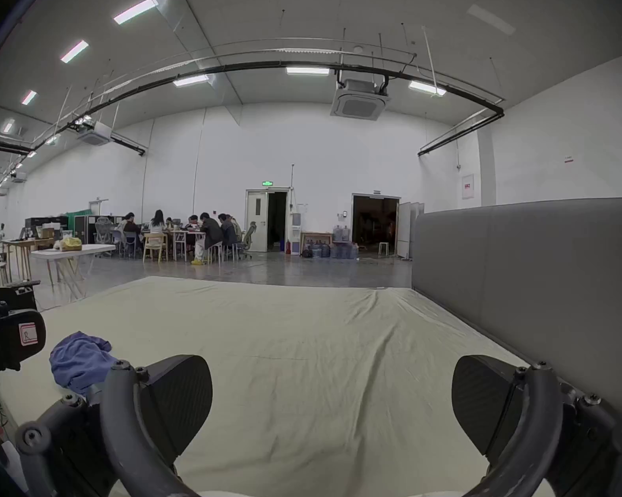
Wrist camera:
The distance between the lens and pixel column 280, row 332 is 0.80 m.
The distance between the lens and pixel column 197, row 259 is 4.71 m.
The distance between the lens and pixel column 239, row 168 is 7.04 m.
The distance between the lens and pixel column 466, row 339 is 0.65 m.
The distance between the lens and pixel column 340, row 305 is 1.11 m.
The distance between the lens and pixel column 214, row 185 is 7.08 m.
The depth of pixel column 488, row 119 is 3.53 m.
The distance of pixel column 197, row 259 from pixel column 466, row 339 is about 5.15 m.
